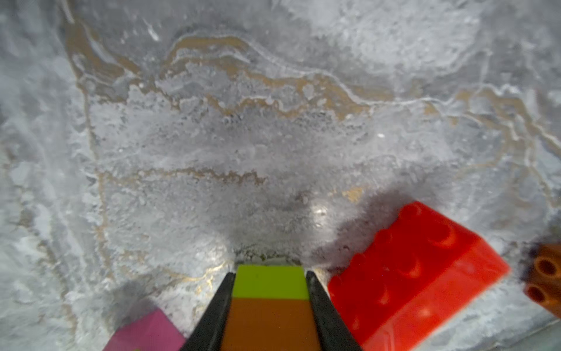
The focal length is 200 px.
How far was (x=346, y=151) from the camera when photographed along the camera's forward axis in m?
0.090

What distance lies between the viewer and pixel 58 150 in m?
0.085

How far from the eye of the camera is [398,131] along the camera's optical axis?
0.291ft

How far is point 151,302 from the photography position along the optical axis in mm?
106

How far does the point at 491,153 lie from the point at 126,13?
0.168 m

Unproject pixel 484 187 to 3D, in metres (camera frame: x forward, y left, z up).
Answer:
(0.097, -0.106, -0.007)

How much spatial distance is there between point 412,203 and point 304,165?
57mm

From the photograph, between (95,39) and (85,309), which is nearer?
(95,39)

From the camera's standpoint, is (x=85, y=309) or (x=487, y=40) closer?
(x=487, y=40)

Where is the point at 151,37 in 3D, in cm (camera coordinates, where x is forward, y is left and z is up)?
(7.7, 4.7, 4.9)

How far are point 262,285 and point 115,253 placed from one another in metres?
0.077

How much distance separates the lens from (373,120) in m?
0.087

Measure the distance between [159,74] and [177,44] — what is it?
0.013 meters

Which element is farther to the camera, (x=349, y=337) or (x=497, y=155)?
(x=497, y=155)

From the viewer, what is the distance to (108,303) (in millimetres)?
105

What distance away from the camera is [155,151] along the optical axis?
3.42 inches

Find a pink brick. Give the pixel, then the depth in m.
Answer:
(148, 331), 0.098 m

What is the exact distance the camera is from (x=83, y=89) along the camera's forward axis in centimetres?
8.0
